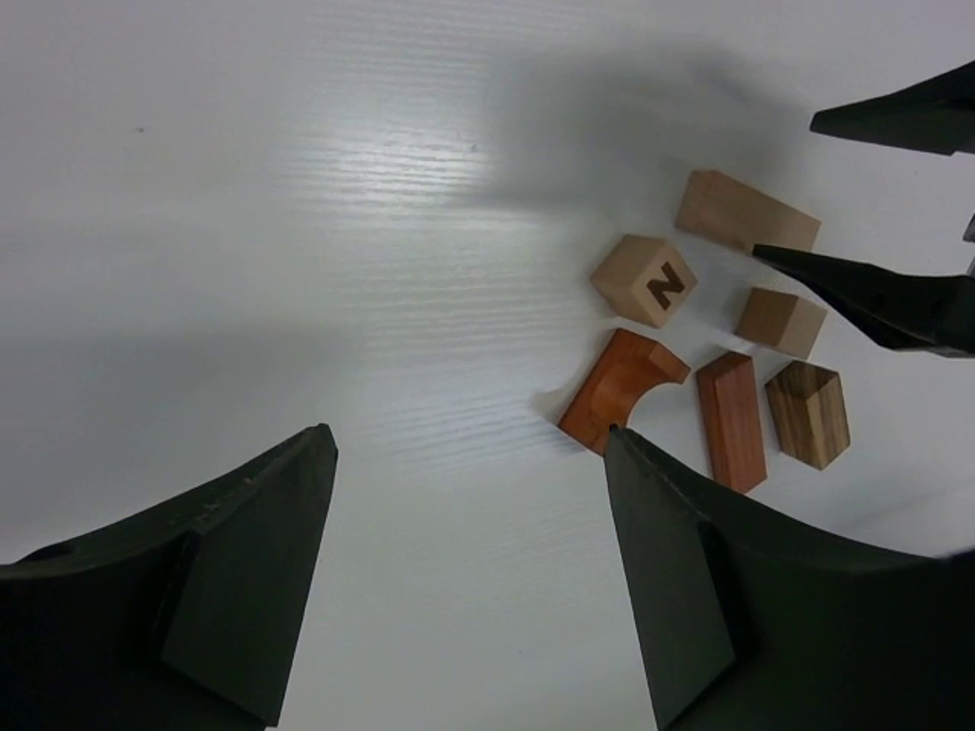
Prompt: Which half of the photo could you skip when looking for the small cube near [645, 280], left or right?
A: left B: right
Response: A

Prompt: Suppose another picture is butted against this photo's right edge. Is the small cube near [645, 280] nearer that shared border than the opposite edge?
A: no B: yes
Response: B

